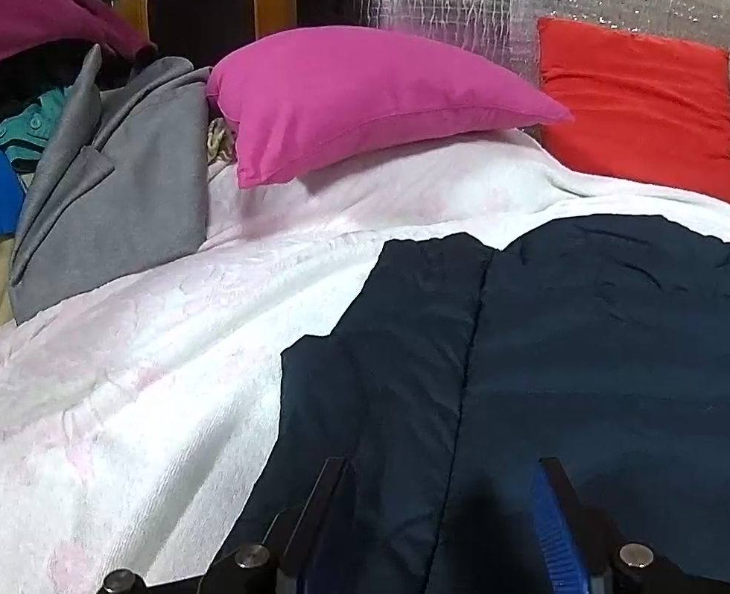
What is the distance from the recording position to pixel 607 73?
2.270 ft

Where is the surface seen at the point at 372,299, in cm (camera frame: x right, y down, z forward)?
(0.4, 0.1, 27.6)

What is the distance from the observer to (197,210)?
51.8 centimetres

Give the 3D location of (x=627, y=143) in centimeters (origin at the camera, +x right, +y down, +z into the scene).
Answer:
(42.4, -27.3, 64.6)

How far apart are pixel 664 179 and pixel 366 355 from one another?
670 mm

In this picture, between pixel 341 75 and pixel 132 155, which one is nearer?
pixel 341 75

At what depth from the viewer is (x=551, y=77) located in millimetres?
742

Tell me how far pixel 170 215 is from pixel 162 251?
4.5 cm

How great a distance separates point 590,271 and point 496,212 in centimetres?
27.4

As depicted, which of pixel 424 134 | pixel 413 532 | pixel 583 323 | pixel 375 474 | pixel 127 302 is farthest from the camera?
pixel 424 134

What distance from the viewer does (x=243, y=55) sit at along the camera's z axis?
0.508m

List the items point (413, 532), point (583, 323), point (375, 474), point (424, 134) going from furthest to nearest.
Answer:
point (424, 134) → point (583, 323) → point (375, 474) → point (413, 532)

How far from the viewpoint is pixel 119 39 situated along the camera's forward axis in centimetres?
58.7

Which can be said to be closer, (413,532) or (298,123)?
(413,532)

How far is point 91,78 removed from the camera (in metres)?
0.491

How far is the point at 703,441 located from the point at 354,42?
19.71 inches

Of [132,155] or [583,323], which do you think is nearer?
[583,323]

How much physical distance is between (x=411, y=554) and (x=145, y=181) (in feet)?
1.699

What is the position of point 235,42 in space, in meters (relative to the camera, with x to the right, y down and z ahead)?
(-0.266, -0.493, 0.768)

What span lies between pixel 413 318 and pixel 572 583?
0.628 feet

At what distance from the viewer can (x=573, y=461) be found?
0.482ft

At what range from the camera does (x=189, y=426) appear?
0.864 ft

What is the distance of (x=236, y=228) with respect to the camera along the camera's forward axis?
53.1 centimetres
